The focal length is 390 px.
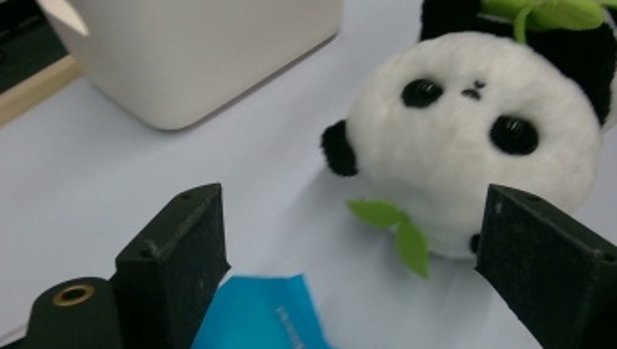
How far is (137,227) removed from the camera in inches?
10.98

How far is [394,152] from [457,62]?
51 mm

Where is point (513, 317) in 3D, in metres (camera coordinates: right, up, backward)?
(0.116, -0.081, -0.216)

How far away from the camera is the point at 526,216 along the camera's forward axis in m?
0.084

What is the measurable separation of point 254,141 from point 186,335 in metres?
0.260

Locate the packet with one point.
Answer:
(279,344)

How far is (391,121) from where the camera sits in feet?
0.630

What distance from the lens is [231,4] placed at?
0.301 meters

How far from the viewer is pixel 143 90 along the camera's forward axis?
30.1 cm

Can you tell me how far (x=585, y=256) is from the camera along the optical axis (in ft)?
0.225

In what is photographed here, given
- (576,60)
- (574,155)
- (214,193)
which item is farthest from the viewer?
(576,60)

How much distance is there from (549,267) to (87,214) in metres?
0.300

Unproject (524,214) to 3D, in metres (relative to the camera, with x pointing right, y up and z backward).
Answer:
(0.048, -0.009, -0.085)

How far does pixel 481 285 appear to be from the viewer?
0.230 m

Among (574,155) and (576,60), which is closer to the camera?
(574,155)

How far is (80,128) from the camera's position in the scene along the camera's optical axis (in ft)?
1.178

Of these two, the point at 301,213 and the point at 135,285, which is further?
the point at 301,213

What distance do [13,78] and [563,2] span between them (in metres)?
1.927
